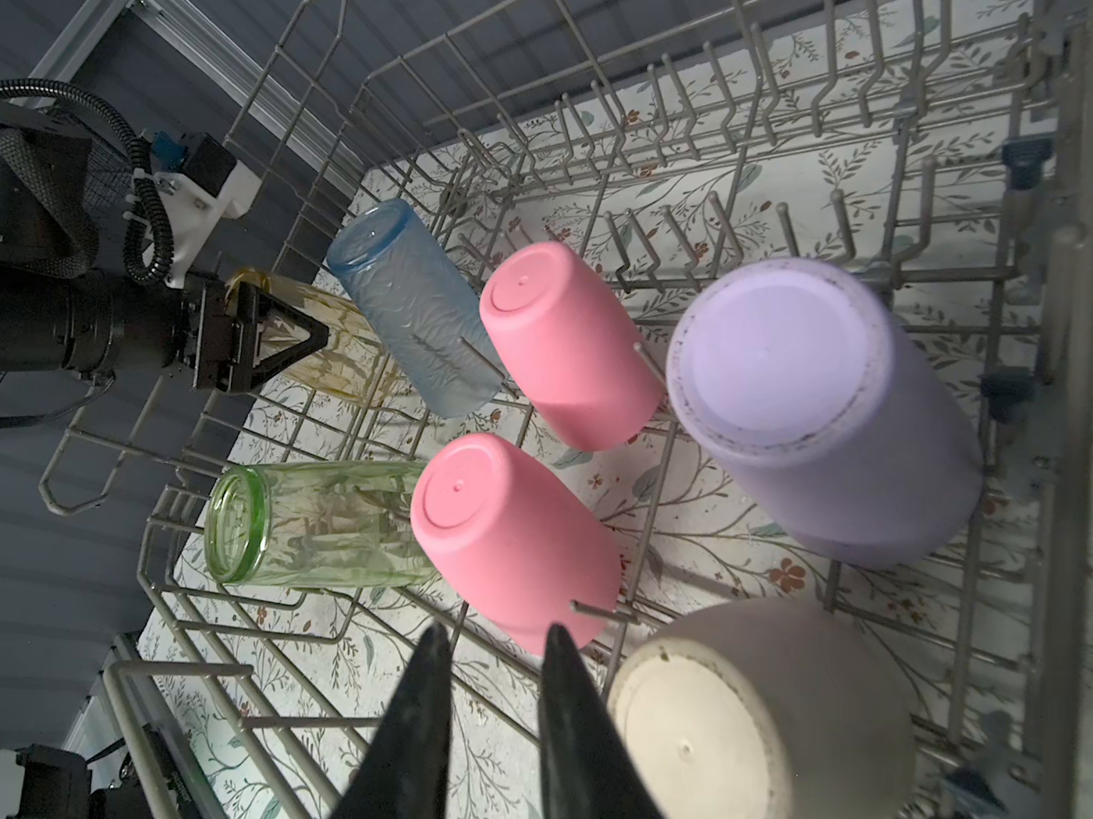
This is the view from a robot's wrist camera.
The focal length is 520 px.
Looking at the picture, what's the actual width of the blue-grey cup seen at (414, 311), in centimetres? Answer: Somewhere near 7.2 centimetres.
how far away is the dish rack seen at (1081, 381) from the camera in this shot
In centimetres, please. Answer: 11.7 centimetres from the camera.
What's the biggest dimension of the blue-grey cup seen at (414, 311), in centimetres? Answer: It's 15.2 centimetres long.
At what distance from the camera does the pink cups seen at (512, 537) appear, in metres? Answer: Close to 0.232 metres.
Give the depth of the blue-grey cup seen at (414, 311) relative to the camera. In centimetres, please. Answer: Maybe 35.4 centimetres.
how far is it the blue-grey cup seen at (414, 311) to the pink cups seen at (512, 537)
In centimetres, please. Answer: It's about 17.1 centimetres.
